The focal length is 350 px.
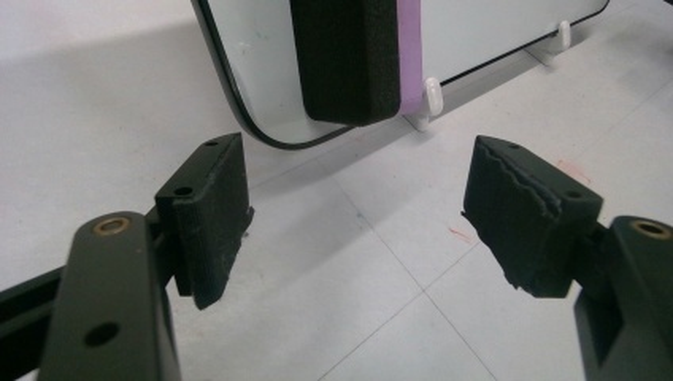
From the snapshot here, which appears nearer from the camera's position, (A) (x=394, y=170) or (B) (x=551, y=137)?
(A) (x=394, y=170)

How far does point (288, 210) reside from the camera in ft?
0.576

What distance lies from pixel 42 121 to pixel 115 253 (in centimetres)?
15.9

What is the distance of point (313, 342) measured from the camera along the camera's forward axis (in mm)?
145

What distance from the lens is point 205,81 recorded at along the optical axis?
211 mm

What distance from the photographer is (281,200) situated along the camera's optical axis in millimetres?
178

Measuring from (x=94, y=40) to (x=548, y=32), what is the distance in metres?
0.328

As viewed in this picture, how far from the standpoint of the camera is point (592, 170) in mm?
241

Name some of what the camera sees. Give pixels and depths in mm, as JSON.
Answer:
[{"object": "eraser", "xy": [349, 54], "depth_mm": 128}]

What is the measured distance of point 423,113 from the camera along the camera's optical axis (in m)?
0.212

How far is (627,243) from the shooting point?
6.6 cm

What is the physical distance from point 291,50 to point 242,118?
0.038m

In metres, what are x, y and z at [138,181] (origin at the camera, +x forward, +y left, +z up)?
(0.167, 0.097, 0.004)

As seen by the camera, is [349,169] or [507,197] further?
[349,169]

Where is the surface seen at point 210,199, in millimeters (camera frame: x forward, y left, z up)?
(82, 30, -2)

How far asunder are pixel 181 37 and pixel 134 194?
0.123 meters

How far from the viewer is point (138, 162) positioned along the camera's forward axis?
173 mm

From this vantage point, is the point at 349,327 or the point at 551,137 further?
the point at 551,137
